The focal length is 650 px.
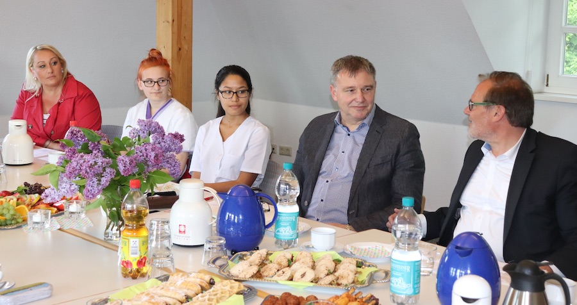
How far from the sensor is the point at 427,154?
4.80m

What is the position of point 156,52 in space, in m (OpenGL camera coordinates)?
(-0.77, 0.58, -3.77)

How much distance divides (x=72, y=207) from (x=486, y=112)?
62.5 inches

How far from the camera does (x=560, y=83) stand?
408cm

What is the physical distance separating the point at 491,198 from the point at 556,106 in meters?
1.84

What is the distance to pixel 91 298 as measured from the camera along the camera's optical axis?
1.66 metres

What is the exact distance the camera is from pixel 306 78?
17.8ft

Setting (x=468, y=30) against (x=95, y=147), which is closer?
(x=95, y=147)

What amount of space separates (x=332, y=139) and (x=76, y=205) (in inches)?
47.5

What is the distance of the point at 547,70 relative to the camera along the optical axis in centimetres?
414

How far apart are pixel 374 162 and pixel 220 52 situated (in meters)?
3.41

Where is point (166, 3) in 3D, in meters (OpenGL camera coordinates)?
(-0.83, 1.01, -4.41)

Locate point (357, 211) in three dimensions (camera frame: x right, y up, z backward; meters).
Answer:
(0.31, -0.26, -2.88)

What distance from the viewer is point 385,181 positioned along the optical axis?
2.87m

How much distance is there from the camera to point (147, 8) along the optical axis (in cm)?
543

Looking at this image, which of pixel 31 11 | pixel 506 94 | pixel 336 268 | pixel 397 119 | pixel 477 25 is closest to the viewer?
pixel 336 268

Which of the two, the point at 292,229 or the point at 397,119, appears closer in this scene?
the point at 292,229

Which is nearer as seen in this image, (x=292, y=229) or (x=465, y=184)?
(x=292, y=229)

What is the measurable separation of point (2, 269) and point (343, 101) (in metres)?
1.60

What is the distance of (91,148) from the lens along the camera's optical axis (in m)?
2.06

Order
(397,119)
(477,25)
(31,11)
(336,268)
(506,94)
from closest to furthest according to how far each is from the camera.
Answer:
(336,268) < (506,94) < (397,119) < (477,25) < (31,11)

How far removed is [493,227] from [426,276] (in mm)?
670

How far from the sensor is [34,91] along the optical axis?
14.2 feet
